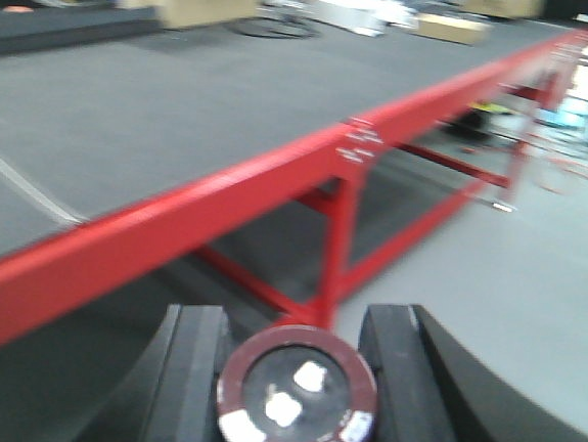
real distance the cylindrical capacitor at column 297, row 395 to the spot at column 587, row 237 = 3.156 m
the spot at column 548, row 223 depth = 2.895 m
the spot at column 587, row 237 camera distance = 2.806 m
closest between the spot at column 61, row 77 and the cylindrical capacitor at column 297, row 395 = the cylindrical capacitor at column 297, row 395
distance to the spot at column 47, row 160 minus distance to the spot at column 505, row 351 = -1.307 m
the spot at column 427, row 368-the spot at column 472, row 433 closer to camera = the spot at column 472, row 433
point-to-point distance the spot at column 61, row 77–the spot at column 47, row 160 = 0.322 m
